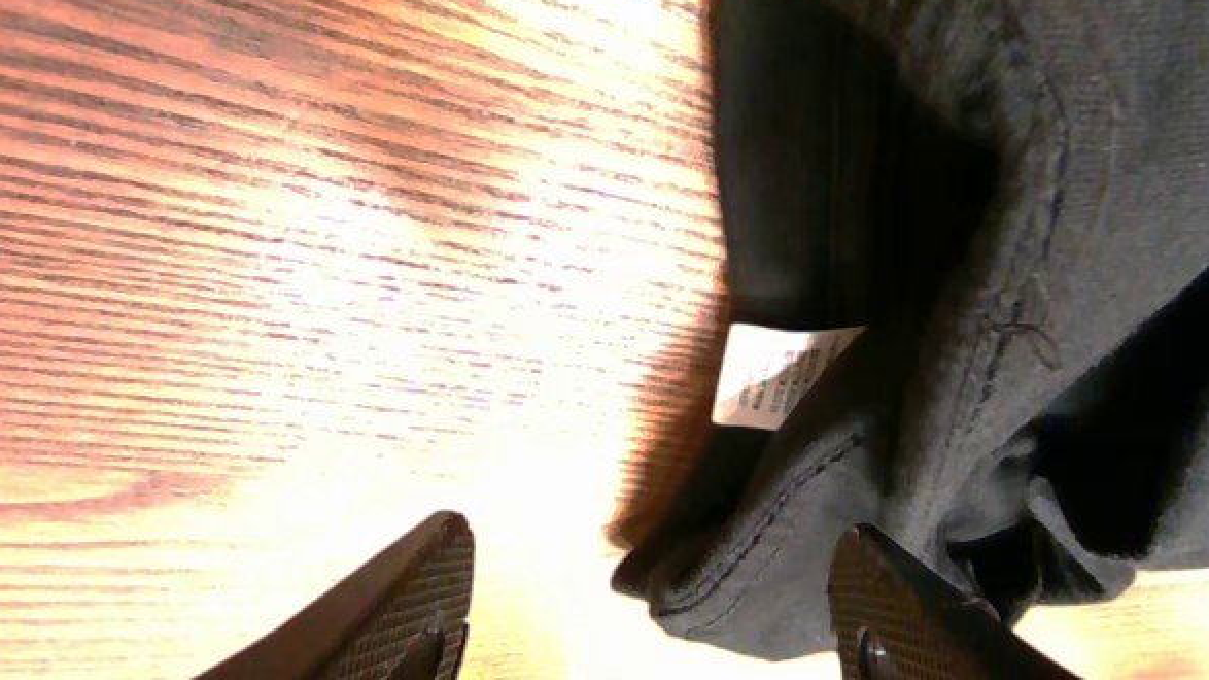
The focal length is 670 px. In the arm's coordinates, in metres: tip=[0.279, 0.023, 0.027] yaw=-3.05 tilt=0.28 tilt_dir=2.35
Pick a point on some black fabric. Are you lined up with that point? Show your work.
Black fabric: at (1014, 126)
Going straight down, the gripper lands at: (615, 362)
Error right in the picture ≈ 0.058 m
Error up in the picture ≈ 0.048 m
Picture right, in the arm's axes = (cos(yaw), sin(yaw)) = (cos(-3.05), sin(-3.05)) = (-0.996, -0.091)
Picture up, in the arm's axes = (-sin(yaw), cos(yaw)) = (0.091, -0.996)
Move = error right · picture right + error up · picture up = 0.058 · (-0.996, -0.091) + 0.048 · (0.091, -0.996) = (-0.053, -0.053) m
Target = tip + move = (0.279, 0.023) + (-0.053, -0.053) = (0.226, -0.030) m
Length of the move = √((-0.053)² + (-0.053)²) = 0.075 m
Lined up (within 0.02 m)? 0.075 ≥ 0.02, so no
